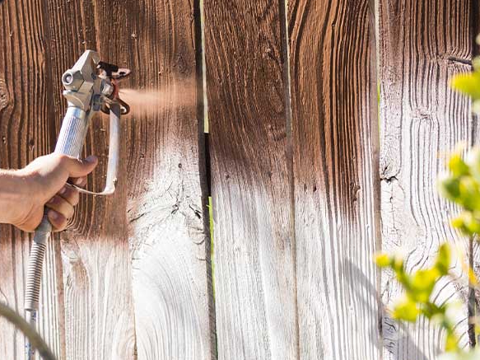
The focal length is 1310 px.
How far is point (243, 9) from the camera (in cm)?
175.4
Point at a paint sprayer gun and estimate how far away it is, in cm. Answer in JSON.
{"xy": [73, 135], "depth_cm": 169.8}
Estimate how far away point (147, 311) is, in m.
1.844
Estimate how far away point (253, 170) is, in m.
1.782
